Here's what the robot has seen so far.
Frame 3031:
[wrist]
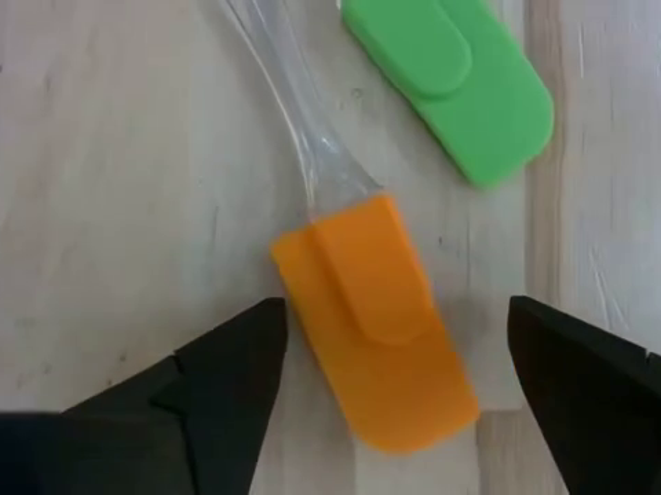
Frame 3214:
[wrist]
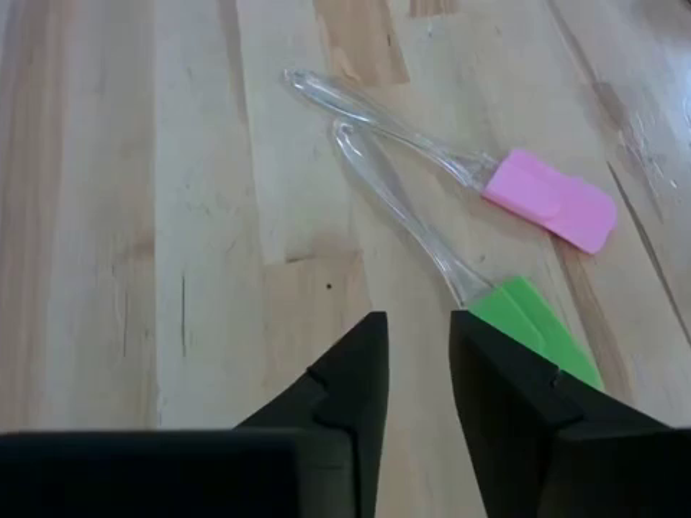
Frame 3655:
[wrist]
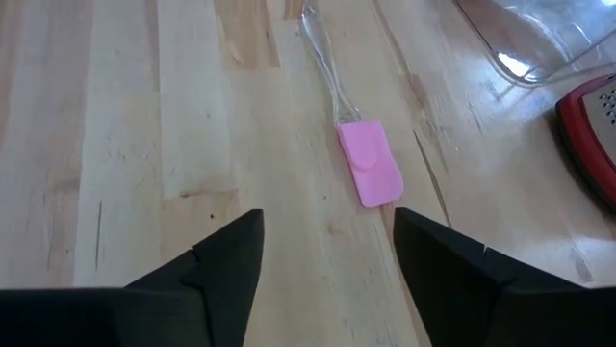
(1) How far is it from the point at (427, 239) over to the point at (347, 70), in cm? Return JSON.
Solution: {"result_cm": 19.1}
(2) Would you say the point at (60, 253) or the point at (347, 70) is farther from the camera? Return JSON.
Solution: {"result": "point at (347, 70)"}
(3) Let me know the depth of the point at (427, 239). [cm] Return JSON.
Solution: {"result_cm": 8.3}
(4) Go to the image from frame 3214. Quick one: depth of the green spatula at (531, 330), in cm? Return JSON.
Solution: {"result_cm": 19.1}
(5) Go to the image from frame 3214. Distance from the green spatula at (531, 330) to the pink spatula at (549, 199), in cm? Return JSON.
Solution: {"result_cm": 6.5}
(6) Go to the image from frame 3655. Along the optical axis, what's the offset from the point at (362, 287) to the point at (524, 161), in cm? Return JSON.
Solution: {"result_cm": 5.2}
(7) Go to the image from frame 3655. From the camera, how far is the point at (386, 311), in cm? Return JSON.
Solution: {"result_cm": 18.1}
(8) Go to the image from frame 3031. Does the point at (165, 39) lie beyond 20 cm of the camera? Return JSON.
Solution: {"result": false}
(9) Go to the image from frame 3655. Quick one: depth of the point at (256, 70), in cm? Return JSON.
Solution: {"result_cm": 23.5}
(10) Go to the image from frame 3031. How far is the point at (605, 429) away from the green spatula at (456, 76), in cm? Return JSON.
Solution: {"result_cm": 8.3}
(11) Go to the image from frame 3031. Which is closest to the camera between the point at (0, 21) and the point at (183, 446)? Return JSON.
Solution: {"result": "point at (183, 446)"}
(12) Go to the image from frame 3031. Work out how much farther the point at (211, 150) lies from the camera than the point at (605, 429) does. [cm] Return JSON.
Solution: {"result_cm": 4.2}
